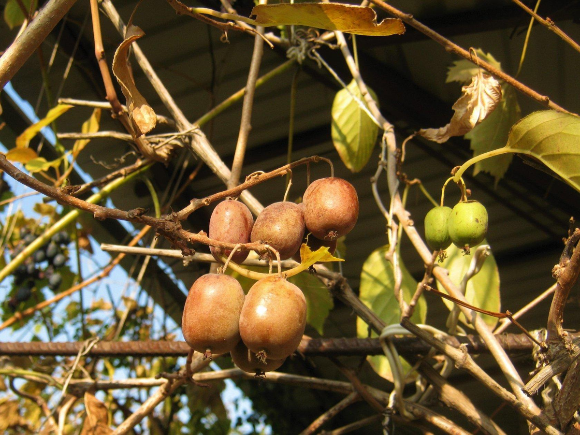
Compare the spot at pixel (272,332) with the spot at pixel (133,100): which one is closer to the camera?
spot at pixel (272,332)
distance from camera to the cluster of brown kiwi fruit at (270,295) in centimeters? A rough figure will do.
25
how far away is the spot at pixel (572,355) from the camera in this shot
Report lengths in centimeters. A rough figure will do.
30
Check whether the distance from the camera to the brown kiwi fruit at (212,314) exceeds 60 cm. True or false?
False.
